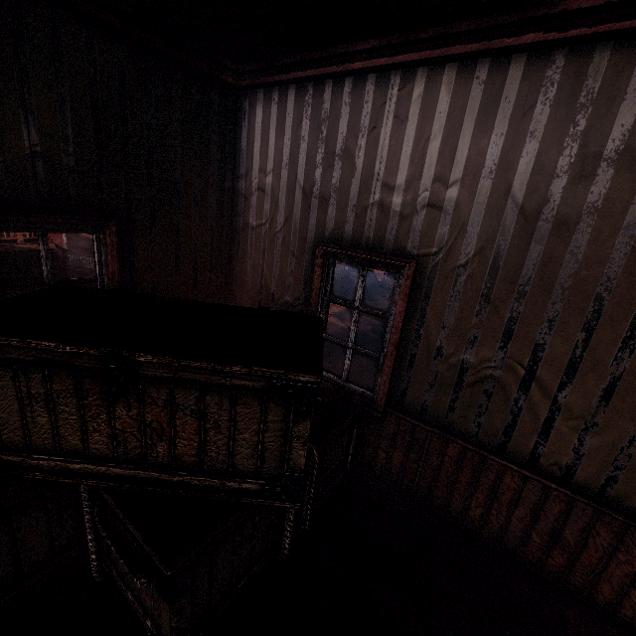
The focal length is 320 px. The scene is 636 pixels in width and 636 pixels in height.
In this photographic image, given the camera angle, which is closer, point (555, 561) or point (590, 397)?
point (590, 397)

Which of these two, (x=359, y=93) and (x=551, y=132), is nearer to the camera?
(x=551, y=132)

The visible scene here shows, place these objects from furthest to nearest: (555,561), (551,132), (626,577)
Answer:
1. (555,561)
2. (626,577)
3. (551,132)

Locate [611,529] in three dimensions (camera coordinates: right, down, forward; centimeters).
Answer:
(210, 151, 227)

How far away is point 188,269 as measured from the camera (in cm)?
371

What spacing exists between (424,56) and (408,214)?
3.68 feet

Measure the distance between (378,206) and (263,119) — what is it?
67.2 inches

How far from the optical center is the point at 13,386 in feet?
5.55

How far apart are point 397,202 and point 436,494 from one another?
8.97 ft

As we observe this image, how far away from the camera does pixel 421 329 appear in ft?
9.37

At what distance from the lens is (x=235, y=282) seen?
13.8 feet

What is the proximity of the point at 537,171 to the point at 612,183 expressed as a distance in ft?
1.39

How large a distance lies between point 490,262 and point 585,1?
61.1 inches

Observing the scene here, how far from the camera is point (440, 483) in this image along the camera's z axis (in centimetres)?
298

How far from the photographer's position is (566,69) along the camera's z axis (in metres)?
2.01

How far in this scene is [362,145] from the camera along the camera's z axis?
2869 millimetres

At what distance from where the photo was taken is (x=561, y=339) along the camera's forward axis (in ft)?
7.46

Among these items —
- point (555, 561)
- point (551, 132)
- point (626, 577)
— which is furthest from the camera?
point (555, 561)

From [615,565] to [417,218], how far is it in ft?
9.75

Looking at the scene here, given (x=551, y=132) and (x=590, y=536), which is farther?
(x=590, y=536)

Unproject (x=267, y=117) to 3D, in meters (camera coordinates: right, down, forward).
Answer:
(-0.54, -2.15, 3.42)

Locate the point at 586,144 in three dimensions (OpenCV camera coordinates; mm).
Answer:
(1705, -1100, 2018)

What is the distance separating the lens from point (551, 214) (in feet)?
7.16
